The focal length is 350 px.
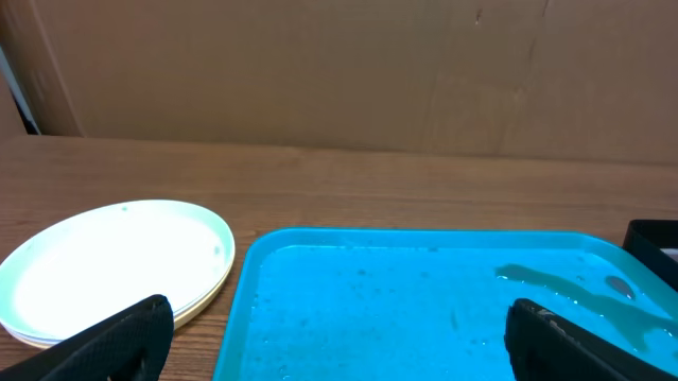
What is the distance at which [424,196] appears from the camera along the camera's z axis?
0.490 metres

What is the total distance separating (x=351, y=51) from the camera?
0.540 meters

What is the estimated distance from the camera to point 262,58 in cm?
55.2

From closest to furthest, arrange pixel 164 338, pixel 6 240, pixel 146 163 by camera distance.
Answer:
pixel 164 338 < pixel 6 240 < pixel 146 163

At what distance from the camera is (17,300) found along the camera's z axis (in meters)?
0.271

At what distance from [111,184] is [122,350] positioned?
1.576 feet

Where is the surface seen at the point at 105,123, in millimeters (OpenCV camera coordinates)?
(-424, -122, 623)

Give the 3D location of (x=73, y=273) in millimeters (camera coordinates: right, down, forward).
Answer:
(-245, 76, 315)

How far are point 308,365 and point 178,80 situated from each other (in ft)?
1.683

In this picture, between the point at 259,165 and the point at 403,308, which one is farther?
the point at 259,165

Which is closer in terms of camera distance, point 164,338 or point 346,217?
point 164,338

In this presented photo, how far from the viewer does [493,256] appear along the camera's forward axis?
37.7 cm

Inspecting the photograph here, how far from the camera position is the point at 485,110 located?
0.588 meters

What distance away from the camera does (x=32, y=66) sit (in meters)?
0.571

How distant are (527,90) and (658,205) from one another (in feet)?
0.839

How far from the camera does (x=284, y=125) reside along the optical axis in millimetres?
612

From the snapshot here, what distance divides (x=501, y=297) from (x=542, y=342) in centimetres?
27.5

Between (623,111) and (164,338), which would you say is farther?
(623,111)

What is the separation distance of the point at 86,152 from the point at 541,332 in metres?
0.664

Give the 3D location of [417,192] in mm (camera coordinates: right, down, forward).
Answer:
(113, 3, 498)

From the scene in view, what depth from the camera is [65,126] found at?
62.7cm

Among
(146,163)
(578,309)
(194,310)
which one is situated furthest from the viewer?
(146,163)

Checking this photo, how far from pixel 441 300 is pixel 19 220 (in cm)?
47.0
